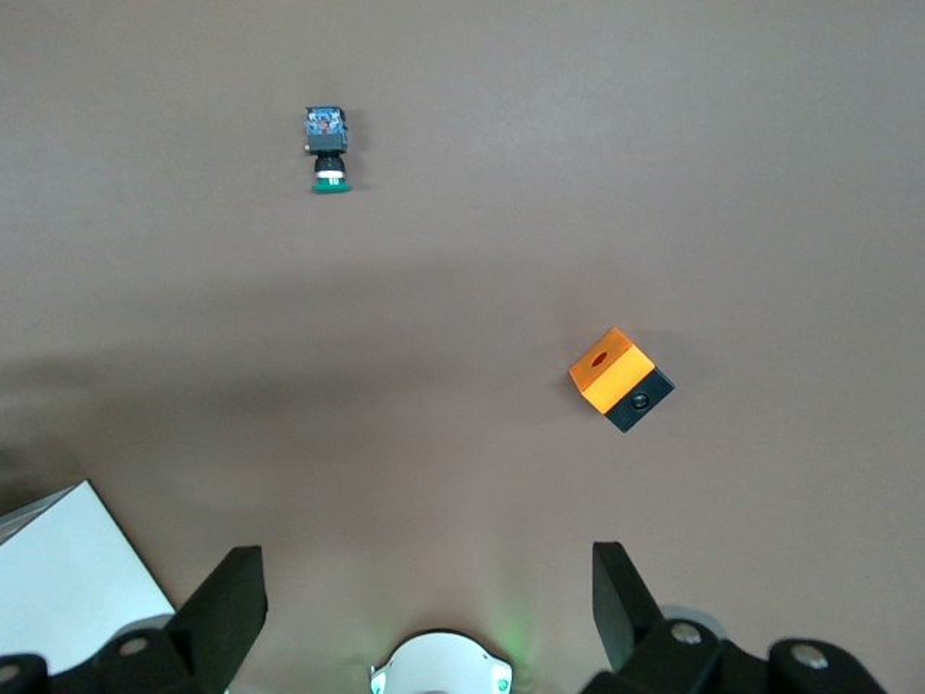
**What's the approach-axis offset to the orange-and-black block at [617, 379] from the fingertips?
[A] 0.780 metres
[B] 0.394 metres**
[B]

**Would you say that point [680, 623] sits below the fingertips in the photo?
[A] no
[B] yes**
[B]

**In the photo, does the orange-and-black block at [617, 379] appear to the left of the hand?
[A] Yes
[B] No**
[B]

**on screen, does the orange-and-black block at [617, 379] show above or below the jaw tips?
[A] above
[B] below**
[A]

